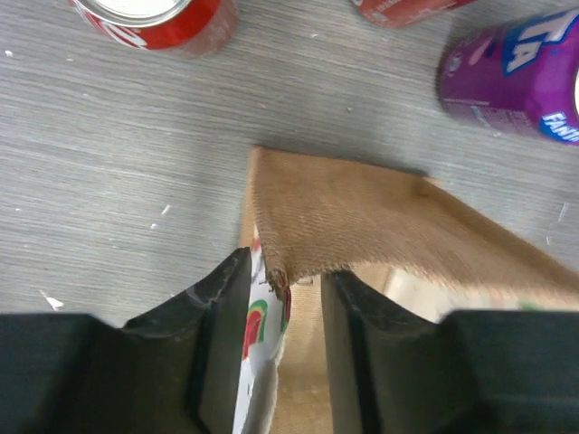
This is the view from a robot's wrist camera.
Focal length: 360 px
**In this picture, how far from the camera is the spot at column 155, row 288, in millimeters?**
Approx. 293 millimeters

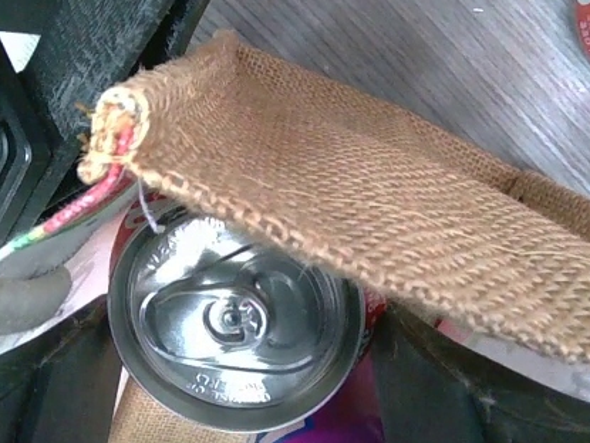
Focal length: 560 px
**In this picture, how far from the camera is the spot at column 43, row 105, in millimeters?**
Approx. 109 millimeters

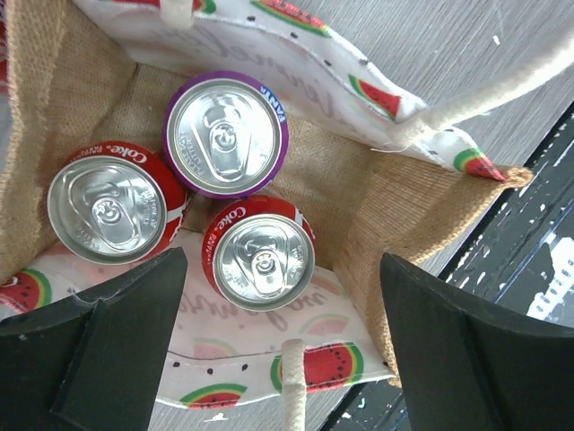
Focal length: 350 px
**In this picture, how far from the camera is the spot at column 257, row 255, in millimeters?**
Approx. 181 millimeters

